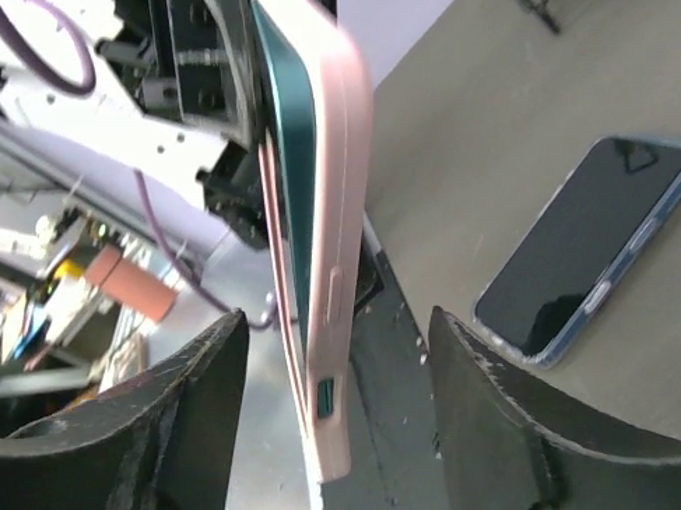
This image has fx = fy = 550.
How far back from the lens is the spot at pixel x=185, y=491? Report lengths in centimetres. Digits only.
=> 9.2
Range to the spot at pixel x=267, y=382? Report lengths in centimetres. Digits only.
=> 52.1
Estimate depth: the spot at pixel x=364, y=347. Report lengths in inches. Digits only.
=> 17.2
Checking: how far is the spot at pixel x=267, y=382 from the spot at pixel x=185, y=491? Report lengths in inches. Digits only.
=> 17.3
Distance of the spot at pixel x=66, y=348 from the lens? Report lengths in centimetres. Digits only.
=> 255.8
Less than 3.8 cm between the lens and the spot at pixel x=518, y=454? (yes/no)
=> no
